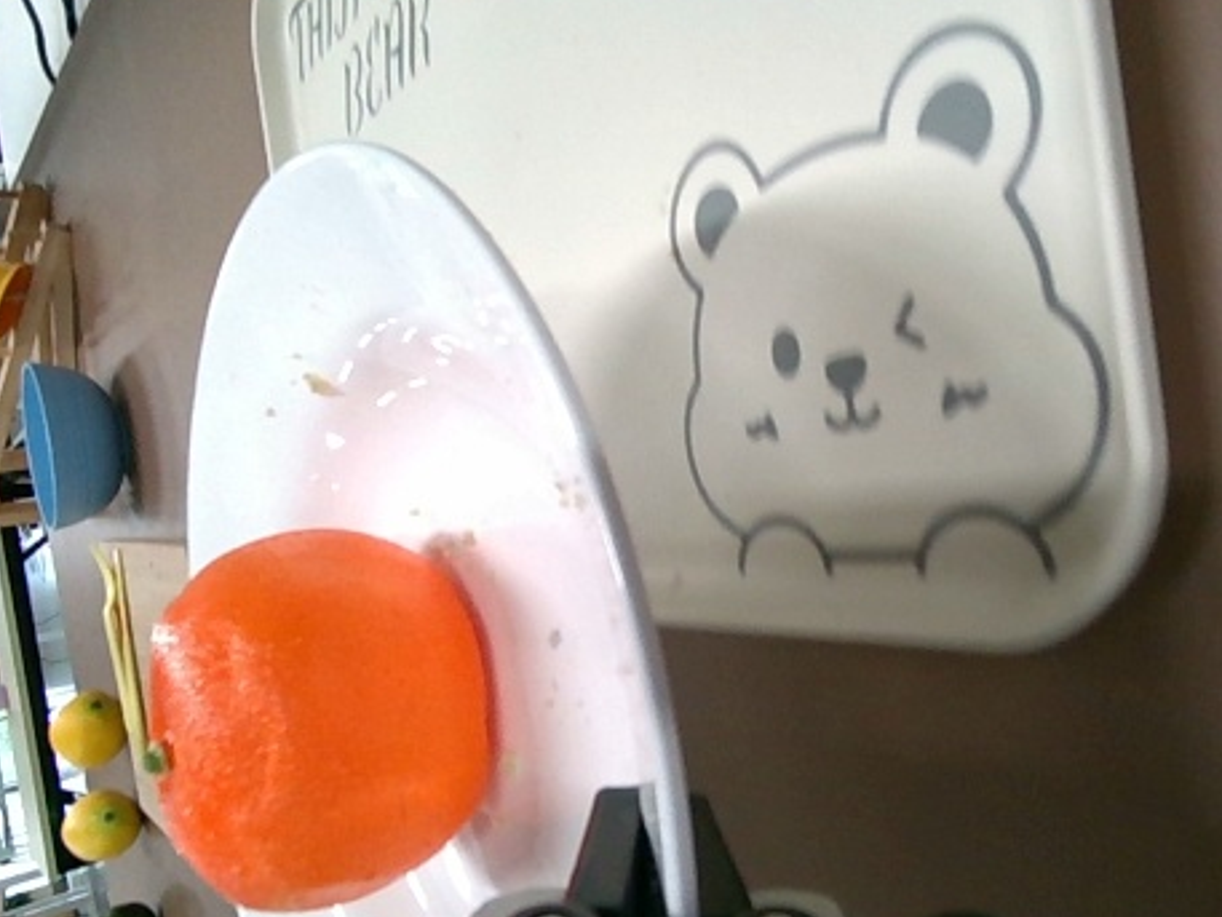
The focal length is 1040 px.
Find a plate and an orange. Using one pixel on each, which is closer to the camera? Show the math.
Plate: at (383, 386), depth ≈ 22.9 cm
Orange: at (316, 680), depth ≈ 18.7 cm
Comparison: 18.7 < 22.9
Closer: orange
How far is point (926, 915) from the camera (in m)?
0.223
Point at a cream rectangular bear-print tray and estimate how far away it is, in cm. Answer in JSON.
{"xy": [768, 97], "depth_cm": 22.4}
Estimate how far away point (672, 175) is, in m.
0.252
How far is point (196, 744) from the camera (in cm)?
18.4
